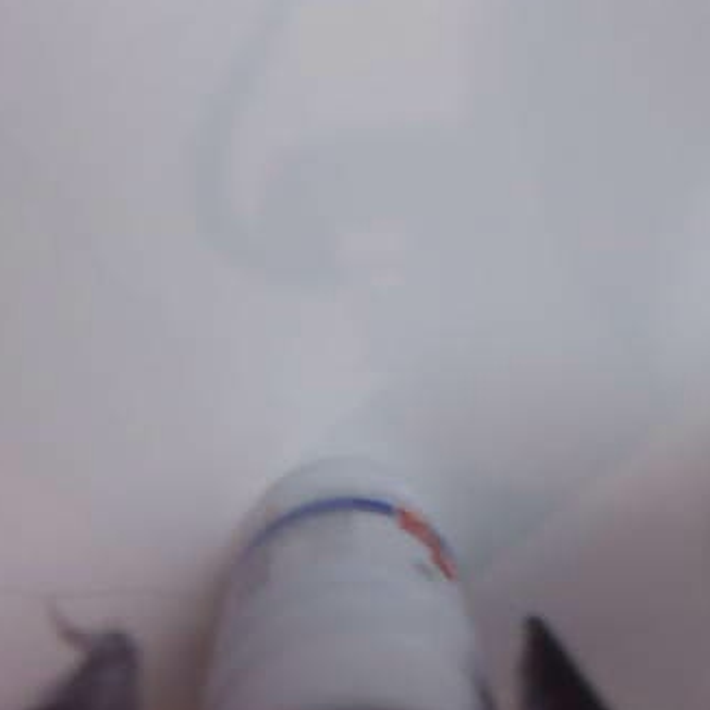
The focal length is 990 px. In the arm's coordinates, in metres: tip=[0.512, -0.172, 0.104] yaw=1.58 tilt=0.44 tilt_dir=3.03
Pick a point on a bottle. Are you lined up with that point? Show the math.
Bottle: pixel (351, 606)
Spot straight below the gripper: (327, 666)
Offset right in the image ≈ 0.002 m
Offset up in the image ≈ 0.004 m
Image right, in the arm's axes = (cos(yaw), sin(yaw)) = (cos(1.58), sin(1.58)) = (-0.009, 1.000)
Image up, in the arm's axes = (-sin(yaw), cos(yaw)) = (-1.000, -0.009)
Move = offset right × image right + offset up × image up = 0.002 × (-0.009, 1.000) + 0.004 × (-1.000, -0.009) = (-0.004, 0.002) m
Goal = tip + move = (0.512, -0.172) + (-0.004, 0.002) = (0.508, -0.170) m
Distance to move = √((-0.004)² + 0.002²) = 0.004 m
Lined up (within 0.02 m)? 0.004 < 0.02, so yes
